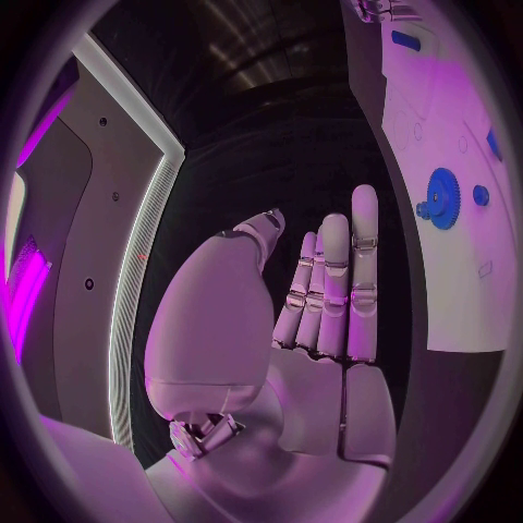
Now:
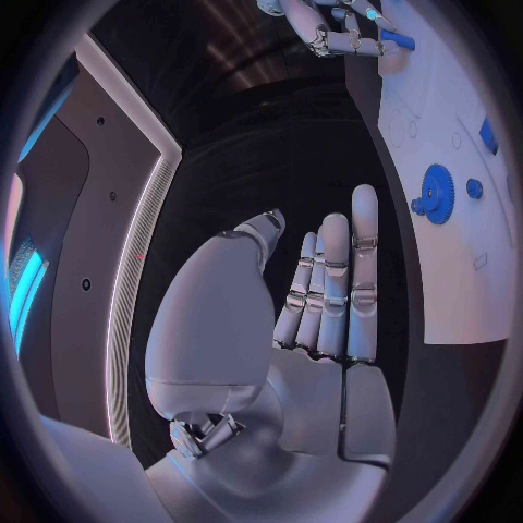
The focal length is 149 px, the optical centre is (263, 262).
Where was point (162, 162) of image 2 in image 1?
[165, 162]
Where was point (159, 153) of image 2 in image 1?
[162, 153]
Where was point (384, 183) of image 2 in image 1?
[388, 185]
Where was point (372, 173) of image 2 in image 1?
[376, 175]
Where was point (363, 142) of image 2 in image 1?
[366, 142]
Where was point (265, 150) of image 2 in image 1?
[268, 151]
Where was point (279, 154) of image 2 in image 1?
[282, 154]
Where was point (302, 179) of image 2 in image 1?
[305, 180]
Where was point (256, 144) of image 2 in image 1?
[259, 144]
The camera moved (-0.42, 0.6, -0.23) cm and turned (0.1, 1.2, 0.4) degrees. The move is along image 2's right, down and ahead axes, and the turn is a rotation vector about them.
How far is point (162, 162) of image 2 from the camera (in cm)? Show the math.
Match in image 1: (165, 162)
Lens distortion: too large to triangulate
Estimated depth: about 126.1 cm
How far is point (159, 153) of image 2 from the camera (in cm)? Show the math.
Match in image 1: (162, 153)
Lens distortion: too large to triangulate
Estimated depth: about 122.4 cm
